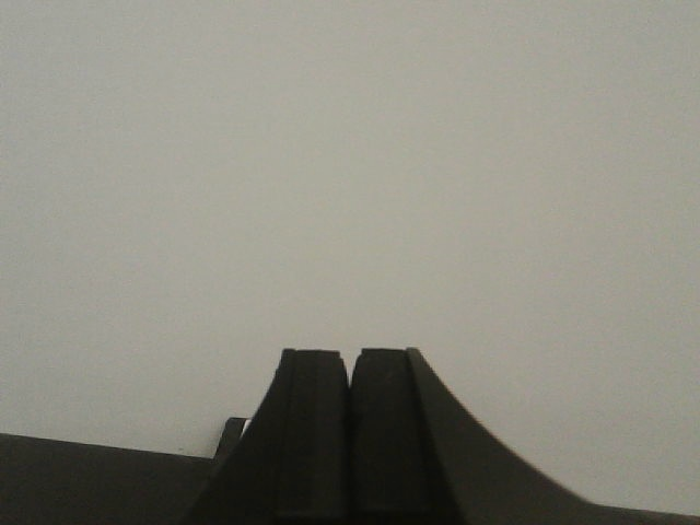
what depth is the point at (353, 343) at approximately 80.4 centimeters
Which is the far one, the point at (259, 325) or the point at (247, 487)? the point at (259, 325)
What's the range from the camera to the point at (147, 159)? approximately 81.7 centimeters
distance from camera to the point at (469, 318)? approximately 79.4 centimeters
How far off is the point at (228, 432) from whoever took this picture? approximately 78.8 centimeters
